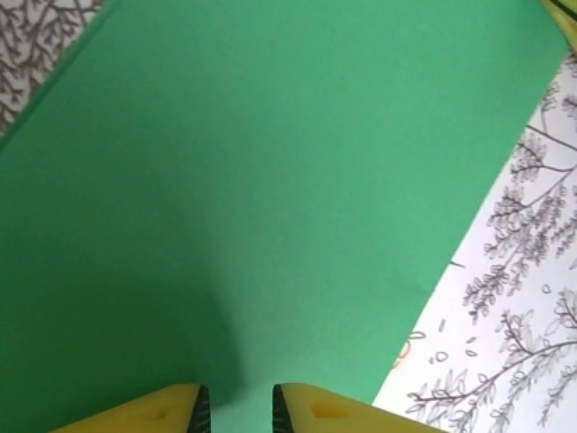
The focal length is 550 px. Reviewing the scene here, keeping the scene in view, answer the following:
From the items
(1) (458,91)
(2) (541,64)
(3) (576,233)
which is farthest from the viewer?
(3) (576,233)

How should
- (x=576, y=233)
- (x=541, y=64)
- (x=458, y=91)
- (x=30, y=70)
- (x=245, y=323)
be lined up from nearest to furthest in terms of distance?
(x=30, y=70), (x=245, y=323), (x=458, y=91), (x=541, y=64), (x=576, y=233)

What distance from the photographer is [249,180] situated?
97mm

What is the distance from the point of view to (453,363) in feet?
0.51

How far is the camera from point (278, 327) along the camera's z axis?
0.11 metres

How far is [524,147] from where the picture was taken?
150mm

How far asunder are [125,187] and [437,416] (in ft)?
0.39

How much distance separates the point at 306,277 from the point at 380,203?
0.077ft

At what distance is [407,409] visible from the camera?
0.15 meters

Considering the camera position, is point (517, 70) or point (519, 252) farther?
point (519, 252)

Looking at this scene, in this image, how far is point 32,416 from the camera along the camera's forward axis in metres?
0.08

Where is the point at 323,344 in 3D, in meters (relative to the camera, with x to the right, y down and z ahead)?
(0.007, 0.028, 0.119)

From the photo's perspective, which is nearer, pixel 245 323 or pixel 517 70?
pixel 245 323

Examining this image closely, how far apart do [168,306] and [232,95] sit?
37 millimetres

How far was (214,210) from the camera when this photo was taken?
93mm

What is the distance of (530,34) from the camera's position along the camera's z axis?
0.454ft

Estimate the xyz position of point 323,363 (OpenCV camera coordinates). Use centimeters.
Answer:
(0.7, 3.2, 12.1)

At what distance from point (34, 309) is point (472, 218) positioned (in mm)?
102

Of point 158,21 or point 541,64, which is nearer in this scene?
point 158,21

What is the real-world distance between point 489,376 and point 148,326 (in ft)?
0.39

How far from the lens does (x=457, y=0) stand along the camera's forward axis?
118 mm

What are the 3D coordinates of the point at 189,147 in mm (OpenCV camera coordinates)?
(-16, -11, 87)

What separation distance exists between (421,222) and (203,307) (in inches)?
2.26
